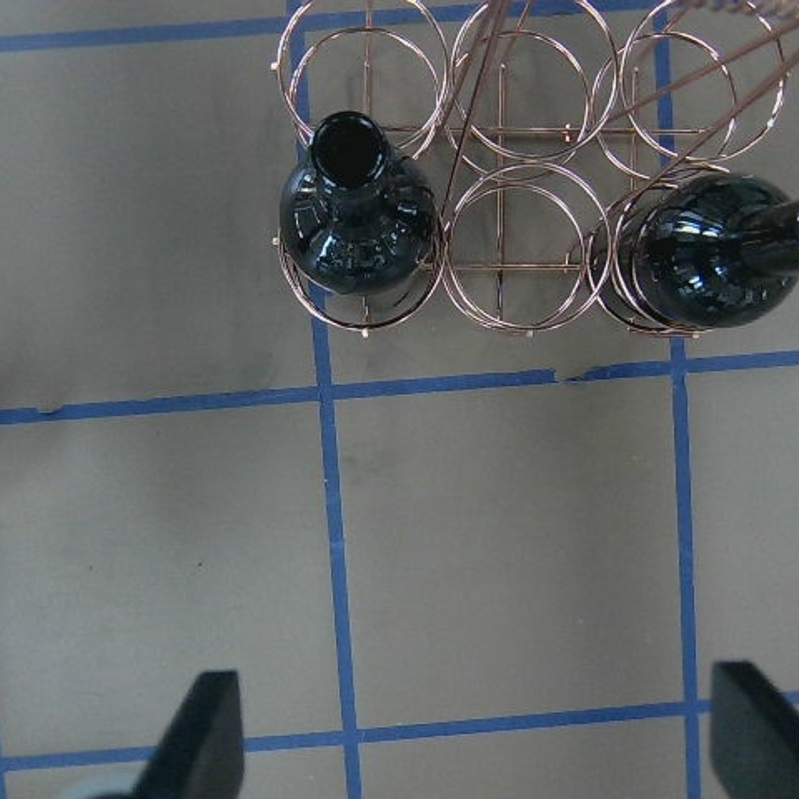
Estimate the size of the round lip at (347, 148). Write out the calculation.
Physical size ≈ 2.5 cm
Edges: (315, 132), (383, 166)
Size in the image = sqrt((383 - 315)^2 + (166 - 132)^2) = 76 px
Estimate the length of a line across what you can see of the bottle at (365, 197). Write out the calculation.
Physical size ≈ 7.0 cm
Edges: (297, 266), (407, 156)
Size in the image = sqrt((407 - 297)^2 + (266 - 156)^2) = 156 px
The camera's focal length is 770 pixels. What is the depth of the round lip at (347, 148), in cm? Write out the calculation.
Distance = focal length * physical size / size in the image = 770 * 2.5 / 76 = 25.3 cm
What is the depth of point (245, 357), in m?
0.51
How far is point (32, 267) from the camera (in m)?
0.50
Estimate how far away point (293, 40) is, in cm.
49.8
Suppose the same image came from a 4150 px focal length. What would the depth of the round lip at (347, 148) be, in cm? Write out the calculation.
Distance = focal length * physical size / size in the image = 4150 * 2.5 / 76 = 136.5 cm
